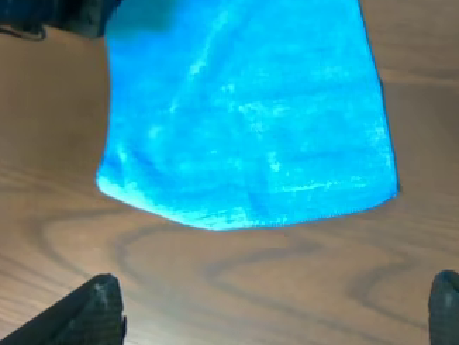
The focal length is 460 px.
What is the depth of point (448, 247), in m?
0.411
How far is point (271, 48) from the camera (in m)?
0.513
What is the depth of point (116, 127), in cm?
50.0
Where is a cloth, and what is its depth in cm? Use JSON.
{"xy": [249, 144], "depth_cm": 47.2}
